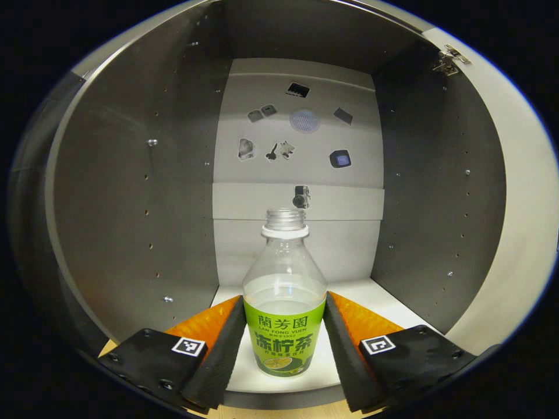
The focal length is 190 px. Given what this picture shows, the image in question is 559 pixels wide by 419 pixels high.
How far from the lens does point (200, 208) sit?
282 millimetres

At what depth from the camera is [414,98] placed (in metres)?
0.220

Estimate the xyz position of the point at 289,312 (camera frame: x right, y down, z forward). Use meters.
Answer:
(0.006, 0.072, 0.099)

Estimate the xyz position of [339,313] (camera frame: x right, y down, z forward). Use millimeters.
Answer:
(40, 80, 102)

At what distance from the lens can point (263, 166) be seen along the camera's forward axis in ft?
1.146

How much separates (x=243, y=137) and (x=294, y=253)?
0.309 m

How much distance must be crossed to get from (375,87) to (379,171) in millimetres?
275

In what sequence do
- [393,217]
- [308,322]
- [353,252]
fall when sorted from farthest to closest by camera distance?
[353,252], [393,217], [308,322]

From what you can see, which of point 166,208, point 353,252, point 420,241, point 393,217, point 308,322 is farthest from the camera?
point 353,252

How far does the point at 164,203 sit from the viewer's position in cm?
17.0

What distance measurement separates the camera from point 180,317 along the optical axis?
0.172 metres

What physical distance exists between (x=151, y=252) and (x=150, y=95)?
0.546 feet

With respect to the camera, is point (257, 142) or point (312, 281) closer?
point (312, 281)

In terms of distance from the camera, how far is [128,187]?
0.110 meters

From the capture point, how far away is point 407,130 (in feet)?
0.868

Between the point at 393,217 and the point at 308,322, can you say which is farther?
the point at 393,217

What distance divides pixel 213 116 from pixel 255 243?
0.296 meters

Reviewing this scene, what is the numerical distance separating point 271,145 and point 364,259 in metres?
0.350

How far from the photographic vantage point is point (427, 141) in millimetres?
218

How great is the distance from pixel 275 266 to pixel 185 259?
165mm

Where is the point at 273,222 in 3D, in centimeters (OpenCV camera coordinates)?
(-0.4, 0.9, 11.7)

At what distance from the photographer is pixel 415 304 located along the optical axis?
223 mm

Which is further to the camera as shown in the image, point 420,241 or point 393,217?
point 393,217
